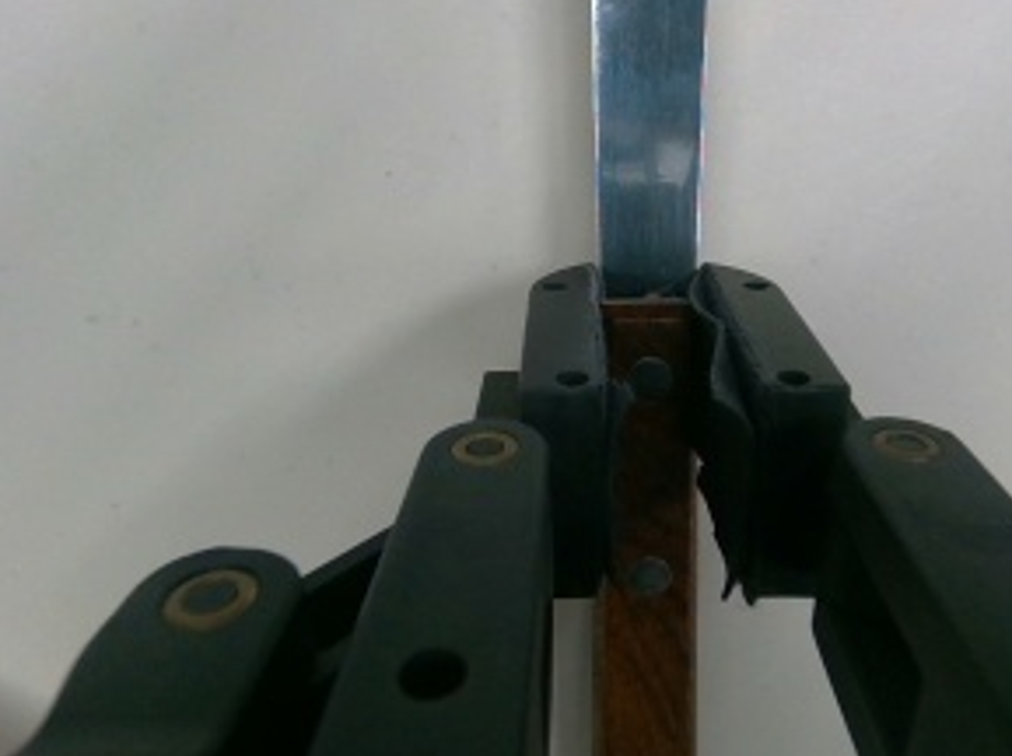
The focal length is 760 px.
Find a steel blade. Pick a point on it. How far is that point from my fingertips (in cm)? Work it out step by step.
Where the fingertips would meet: pixel (663, 377), depth ≈ 11.2 cm
Steel blade: pixel (649, 117), depth ≈ 9.8 cm
Ahead = object depth − fingertip depth = 9.8 − 11.2 = -1.4 cm
Right of the fingertips ≈ -0.3 cm
Down from the fingertips ≈ -3.4 cm
Total distance = √(ahead² + right² + down²) = √((-1.4)² + (-0.3)² + (-3.4)²) = 3.7 cm
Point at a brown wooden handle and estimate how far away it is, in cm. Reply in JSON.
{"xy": [649, 642], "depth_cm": 10.2}
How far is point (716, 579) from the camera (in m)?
0.119
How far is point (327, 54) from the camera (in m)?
0.099
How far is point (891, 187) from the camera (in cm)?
11.8
